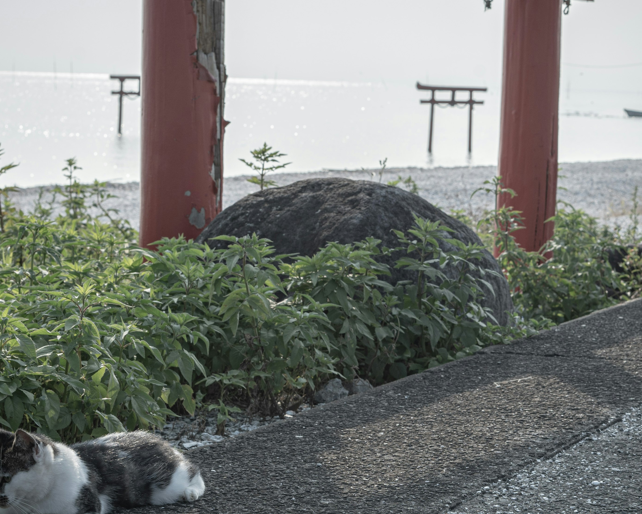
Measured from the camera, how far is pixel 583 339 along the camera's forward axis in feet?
14.9

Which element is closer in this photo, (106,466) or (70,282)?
(106,466)

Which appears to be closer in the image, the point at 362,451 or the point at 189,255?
the point at 362,451

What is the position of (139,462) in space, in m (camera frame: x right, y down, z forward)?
(-0.58, 0.66, 2.58)

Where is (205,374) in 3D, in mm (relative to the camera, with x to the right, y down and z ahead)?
(-471, 479, 3282)

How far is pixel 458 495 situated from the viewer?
2.60 m

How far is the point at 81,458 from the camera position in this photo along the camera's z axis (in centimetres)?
248

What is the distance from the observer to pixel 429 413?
3365 mm

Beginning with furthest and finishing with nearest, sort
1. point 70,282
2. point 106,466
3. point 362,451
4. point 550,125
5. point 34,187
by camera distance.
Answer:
point 34,187
point 550,125
point 70,282
point 362,451
point 106,466

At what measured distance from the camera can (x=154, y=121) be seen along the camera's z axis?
5.46 m

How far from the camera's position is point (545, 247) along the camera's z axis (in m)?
6.91

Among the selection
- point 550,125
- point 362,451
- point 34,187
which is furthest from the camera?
point 34,187

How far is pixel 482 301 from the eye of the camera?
482 cm

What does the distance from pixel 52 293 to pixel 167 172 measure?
244 centimetres

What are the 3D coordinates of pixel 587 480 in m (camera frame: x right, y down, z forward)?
(0.91, 0.76, 2.75)

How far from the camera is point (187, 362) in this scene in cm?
317

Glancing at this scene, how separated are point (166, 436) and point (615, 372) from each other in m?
2.17

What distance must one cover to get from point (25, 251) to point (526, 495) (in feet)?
9.84

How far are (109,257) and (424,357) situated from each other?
6.21 ft

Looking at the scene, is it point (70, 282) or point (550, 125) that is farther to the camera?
point (550, 125)

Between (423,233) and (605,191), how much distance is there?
1462cm

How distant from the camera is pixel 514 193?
615 cm

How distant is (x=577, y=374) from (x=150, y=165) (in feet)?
10.3
